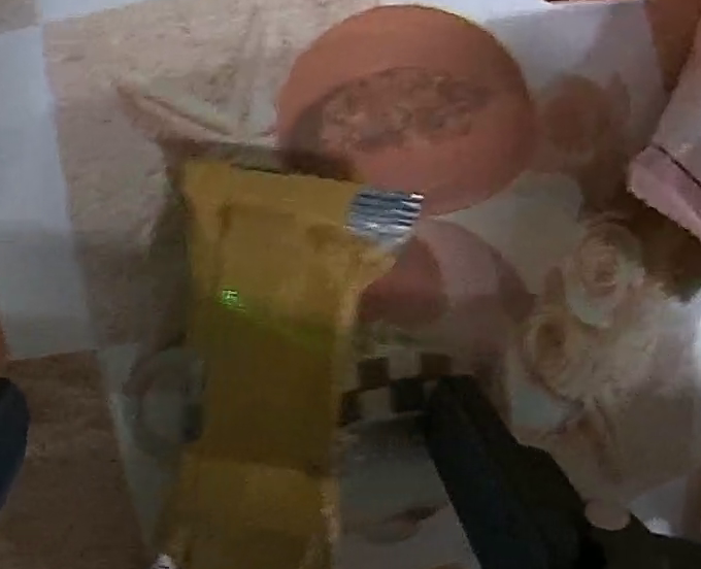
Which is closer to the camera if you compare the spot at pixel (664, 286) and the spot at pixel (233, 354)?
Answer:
The spot at pixel (233, 354).
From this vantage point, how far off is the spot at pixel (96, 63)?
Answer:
0.103 m.
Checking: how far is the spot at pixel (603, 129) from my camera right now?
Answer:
0.124 m.
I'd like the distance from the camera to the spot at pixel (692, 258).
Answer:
0.132 m.
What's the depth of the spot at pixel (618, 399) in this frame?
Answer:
0.132 m.
